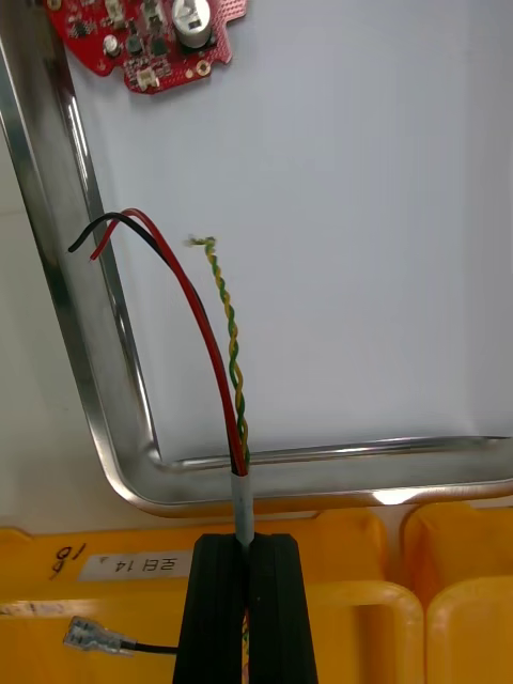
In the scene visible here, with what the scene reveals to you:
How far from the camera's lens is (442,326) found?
0.755 ft

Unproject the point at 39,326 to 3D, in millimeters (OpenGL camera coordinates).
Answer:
(-126, 9, -254)

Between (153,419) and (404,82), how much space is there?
8.87 inches

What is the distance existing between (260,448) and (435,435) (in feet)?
0.346

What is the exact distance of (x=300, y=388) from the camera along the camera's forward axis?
24.8cm

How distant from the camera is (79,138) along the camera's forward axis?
213 mm

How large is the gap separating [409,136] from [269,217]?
77 millimetres

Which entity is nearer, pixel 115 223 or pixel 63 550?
pixel 115 223

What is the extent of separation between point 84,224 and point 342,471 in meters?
0.199

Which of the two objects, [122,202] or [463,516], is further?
[463,516]

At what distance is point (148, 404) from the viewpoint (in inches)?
10.21

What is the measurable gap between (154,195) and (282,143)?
2.78 inches

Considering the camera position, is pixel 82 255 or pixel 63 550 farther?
pixel 63 550

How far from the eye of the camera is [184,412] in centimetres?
26.0

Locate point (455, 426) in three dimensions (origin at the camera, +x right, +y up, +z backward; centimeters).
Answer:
(12.3, -5.0, -24.8)

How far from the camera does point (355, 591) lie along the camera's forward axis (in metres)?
0.213

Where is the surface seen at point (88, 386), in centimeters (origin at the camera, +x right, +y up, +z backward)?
(-8.5, -2.4, -22.6)

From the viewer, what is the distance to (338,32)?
0.190m

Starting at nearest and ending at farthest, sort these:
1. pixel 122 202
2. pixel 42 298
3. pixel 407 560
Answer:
pixel 122 202 < pixel 42 298 < pixel 407 560

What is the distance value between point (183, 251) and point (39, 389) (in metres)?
0.133

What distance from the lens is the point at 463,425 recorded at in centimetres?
24.7

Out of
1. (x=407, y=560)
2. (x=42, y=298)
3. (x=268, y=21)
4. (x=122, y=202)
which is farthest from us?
(x=407, y=560)

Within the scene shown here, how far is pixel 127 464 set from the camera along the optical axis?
9.75 inches
